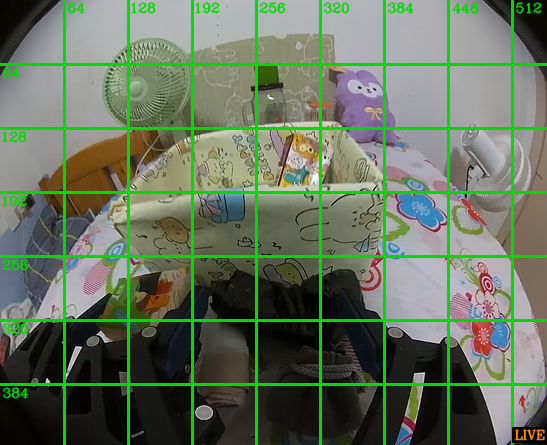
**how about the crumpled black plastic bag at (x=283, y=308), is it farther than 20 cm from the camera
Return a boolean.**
False

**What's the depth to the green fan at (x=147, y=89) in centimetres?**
27.6 cm

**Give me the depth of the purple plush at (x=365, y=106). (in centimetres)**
36.9 cm

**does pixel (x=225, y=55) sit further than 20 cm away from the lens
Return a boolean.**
True

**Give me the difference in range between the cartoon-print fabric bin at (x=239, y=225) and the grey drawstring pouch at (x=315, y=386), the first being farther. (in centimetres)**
3.4 cm

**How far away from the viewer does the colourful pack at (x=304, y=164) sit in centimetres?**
20.0 cm

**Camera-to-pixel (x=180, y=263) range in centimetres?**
15.0 cm

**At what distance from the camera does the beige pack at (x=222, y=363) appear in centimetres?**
10.3 cm

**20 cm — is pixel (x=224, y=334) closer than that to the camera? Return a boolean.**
True

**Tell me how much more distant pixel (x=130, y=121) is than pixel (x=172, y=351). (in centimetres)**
26.0 cm

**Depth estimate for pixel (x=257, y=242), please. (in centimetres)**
13.1 cm

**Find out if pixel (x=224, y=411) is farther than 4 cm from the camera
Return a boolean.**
True

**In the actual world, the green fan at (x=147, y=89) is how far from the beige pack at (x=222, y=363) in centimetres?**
44.1 cm

